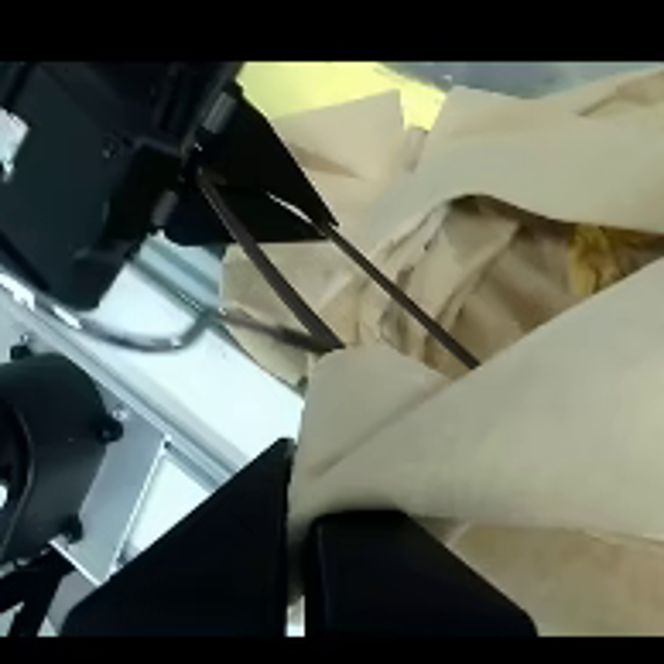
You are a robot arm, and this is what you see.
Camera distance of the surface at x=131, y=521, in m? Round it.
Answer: 0.60 metres
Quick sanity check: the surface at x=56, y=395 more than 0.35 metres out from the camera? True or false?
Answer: true
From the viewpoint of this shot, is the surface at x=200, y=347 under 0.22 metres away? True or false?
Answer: false
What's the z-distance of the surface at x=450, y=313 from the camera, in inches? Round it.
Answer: 17 inches
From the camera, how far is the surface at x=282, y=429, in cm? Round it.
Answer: 52 centimetres
